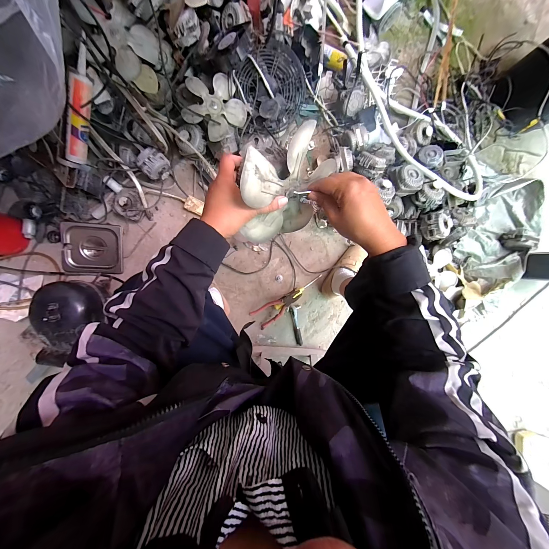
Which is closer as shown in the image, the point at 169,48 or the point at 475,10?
the point at 169,48

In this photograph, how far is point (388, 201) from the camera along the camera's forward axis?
0.724 m

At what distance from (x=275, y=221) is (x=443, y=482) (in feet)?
1.104

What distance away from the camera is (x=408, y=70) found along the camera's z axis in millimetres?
856

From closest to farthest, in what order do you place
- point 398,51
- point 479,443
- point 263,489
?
point 263,489 → point 479,443 → point 398,51

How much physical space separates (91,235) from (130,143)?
308mm

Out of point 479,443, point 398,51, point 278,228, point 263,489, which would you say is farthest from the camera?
point 398,51

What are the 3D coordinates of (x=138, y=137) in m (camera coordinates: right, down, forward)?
(-0.406, -0.408, 0.691)

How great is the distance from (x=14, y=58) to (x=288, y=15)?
720 mm

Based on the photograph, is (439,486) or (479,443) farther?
(479,443)

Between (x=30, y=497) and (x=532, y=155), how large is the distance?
1.498 metres

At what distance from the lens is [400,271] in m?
0.303

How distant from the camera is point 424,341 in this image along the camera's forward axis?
309mm

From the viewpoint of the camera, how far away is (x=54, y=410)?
208 mm

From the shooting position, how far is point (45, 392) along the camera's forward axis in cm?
20.9

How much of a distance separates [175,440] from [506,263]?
118.4 centimetres

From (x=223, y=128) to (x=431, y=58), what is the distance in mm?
825

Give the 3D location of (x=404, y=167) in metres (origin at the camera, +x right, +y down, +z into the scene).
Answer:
(0.405, -0.332, 0.719)

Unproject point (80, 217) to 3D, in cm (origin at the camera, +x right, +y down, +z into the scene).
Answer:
(-62.1, -18.3, 73.9)

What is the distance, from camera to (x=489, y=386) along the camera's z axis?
3.787 feet

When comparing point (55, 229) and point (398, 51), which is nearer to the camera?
point (55, 229)

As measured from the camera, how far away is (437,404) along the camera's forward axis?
23.9 cm

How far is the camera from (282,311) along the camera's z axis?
2.654ft
